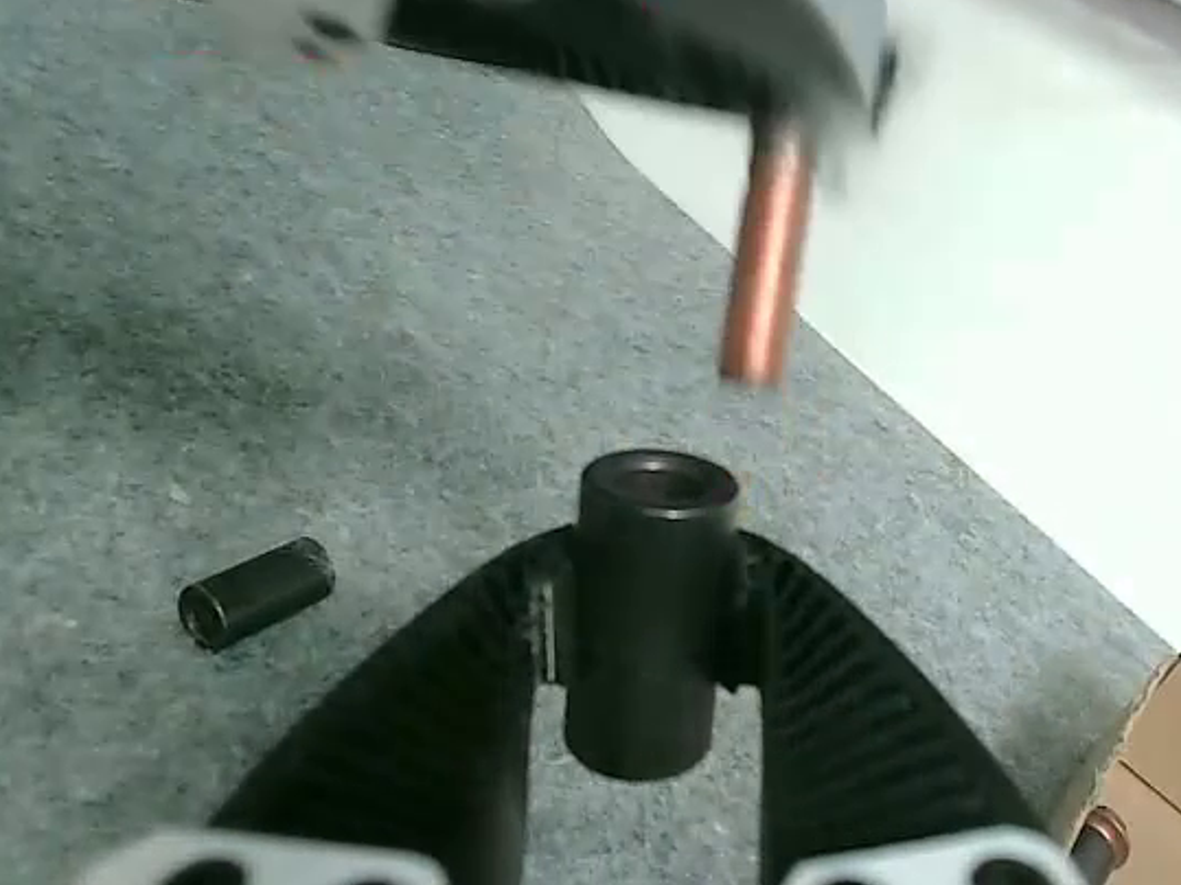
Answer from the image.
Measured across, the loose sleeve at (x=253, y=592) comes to 18mm.
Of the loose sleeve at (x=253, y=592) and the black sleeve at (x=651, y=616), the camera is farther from the loose sleeve.
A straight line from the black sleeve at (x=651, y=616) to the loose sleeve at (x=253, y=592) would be 173mm long.
